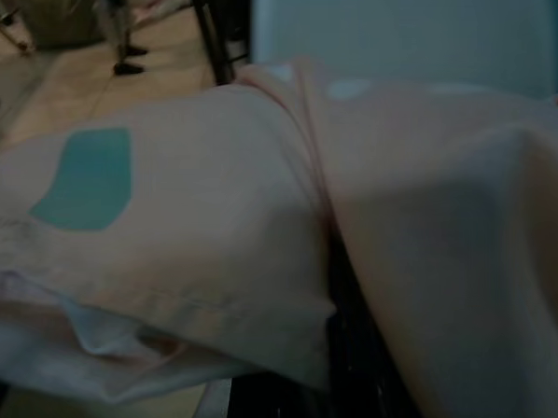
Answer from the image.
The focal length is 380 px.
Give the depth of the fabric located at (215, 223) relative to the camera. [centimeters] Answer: 7.4 centimetres
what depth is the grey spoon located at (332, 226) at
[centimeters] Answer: Grey spoon not visible
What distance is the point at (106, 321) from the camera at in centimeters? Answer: 6.4 centimetres
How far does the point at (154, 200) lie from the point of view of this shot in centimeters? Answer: 7.7 centimetres
